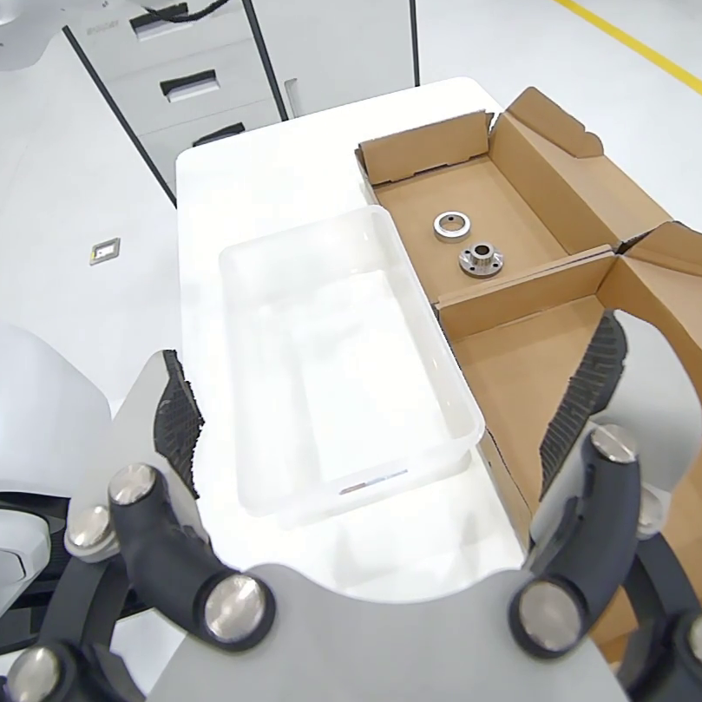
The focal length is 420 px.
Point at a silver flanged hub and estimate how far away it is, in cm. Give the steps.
Position in the image: (482, 258)
Edges: (459, 259), (502, 259)
Span in the image = 502 − 459 = 43 px
Physical span ≈ 5.5 cm
Distance = focal length × physical span ÷ span in the image = 420 × 5.5 ÷ 43 = 53.7 cm
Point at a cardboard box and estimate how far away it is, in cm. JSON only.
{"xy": [535, 185], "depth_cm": 58.3}
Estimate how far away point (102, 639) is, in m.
0.07
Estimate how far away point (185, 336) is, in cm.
52.4
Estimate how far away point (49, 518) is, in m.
0.43
